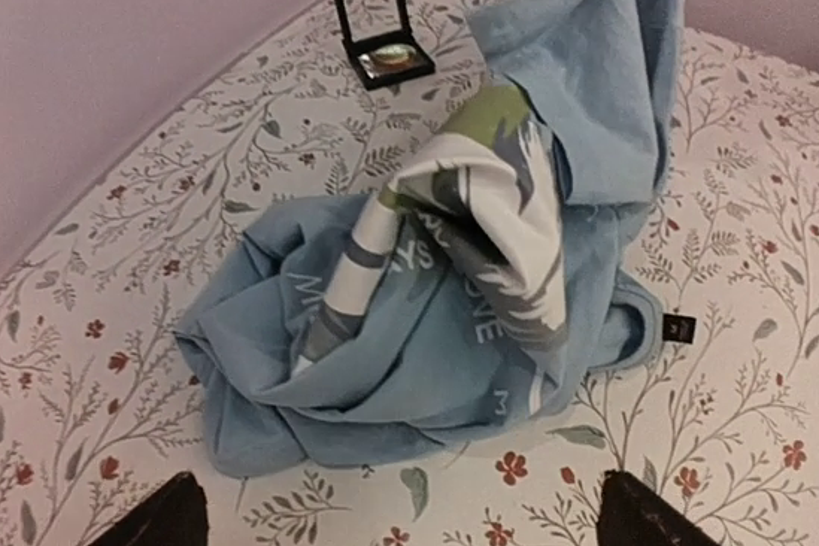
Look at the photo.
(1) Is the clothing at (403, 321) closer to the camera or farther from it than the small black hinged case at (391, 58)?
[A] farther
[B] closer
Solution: [B]
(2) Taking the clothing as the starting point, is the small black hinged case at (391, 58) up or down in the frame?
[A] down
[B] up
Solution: [B]
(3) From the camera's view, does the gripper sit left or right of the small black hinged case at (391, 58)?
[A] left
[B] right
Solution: [B]
